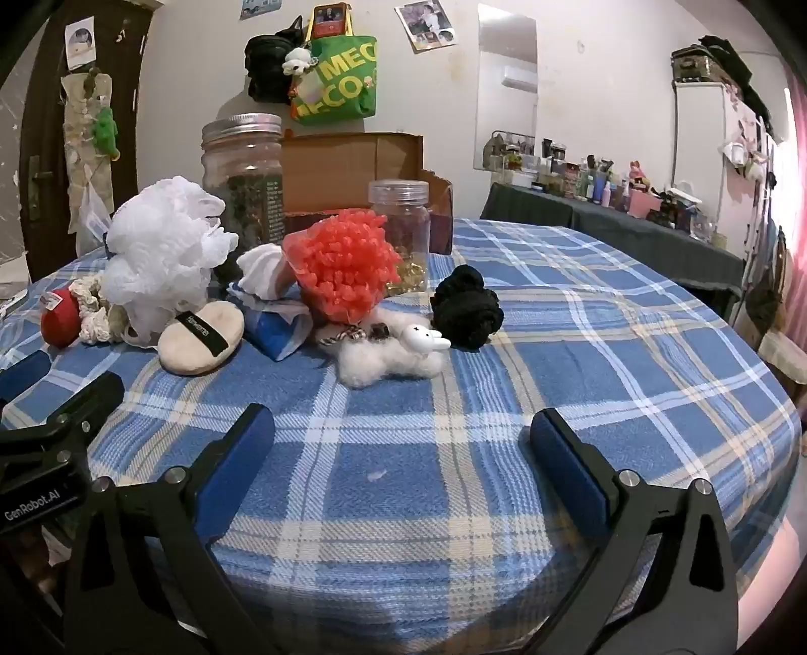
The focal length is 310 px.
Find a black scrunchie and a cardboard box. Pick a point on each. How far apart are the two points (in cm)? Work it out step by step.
Black scrunchie: pixel (469, 306), depth ≈ 15.1 cm
Cardboard box: pixel (352, 166), depth ≈ 48.2 cm
Gap in the image plane ≈ 28.4 cm
Depth gap = 48.2 - 15.1 = 33.1 cm
Straight-line distance = sqrt(gap in the image plane^2 + depth gap^2) = sqrt(28.4^2 + 33.1^2) = 43.6 cm
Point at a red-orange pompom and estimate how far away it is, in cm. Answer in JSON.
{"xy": [342, 267], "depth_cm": 13.1}
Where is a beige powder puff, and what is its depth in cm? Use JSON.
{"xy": [201, 337], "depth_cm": 13.4}
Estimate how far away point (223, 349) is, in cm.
13.1
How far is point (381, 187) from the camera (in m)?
0.181
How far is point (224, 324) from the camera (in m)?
0.143
